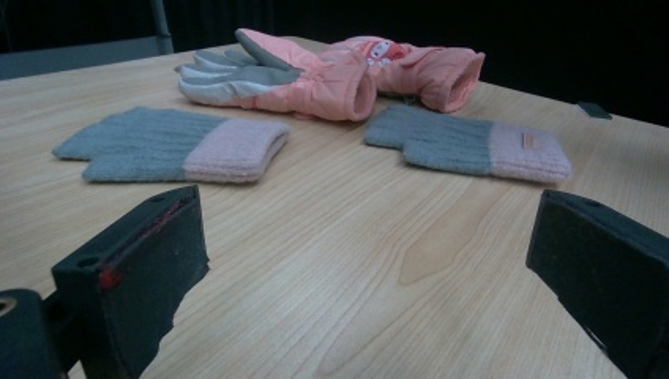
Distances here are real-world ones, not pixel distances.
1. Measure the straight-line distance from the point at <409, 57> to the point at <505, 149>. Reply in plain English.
Close to 15.1cm.
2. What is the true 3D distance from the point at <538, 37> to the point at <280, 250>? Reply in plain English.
Somewhere around 49.9cm.
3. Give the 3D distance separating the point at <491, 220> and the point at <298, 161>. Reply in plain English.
~13.9cm
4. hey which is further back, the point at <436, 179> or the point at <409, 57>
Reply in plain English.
The point at <409, 57> sits farther back.
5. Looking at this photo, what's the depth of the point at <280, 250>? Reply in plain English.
Around 18.2cm.
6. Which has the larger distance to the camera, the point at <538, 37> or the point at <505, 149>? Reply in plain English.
That would be the point at <538, 37>.
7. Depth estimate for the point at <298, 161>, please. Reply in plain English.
Estimated at 26.0cm.
